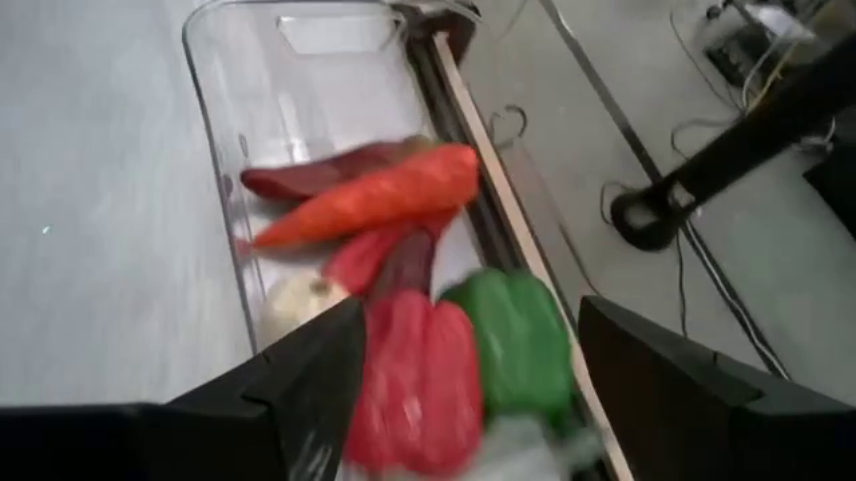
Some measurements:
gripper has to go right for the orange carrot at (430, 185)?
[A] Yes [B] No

[B]

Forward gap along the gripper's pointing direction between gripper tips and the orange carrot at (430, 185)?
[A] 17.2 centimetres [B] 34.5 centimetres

[A]

